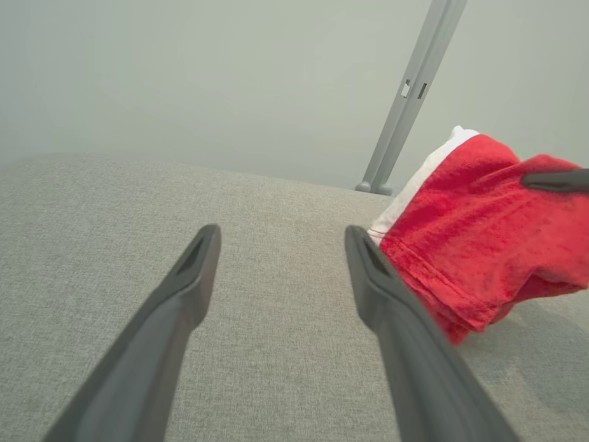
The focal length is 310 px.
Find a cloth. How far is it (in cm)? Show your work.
Position in the image: (494, 243)
Endpoints: (417, 173), (562, 293)
Size in the image = sqrt((562 - 417)**2 + (293 - 173)**2) = 188 px
Real size ~ 13.9 cm
Depth = focal length * real size / size in the image = 310 * 13.9 / 188 = 22.9 cm
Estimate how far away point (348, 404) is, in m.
0.206
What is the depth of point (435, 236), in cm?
26.6
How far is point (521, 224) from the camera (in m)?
0.217
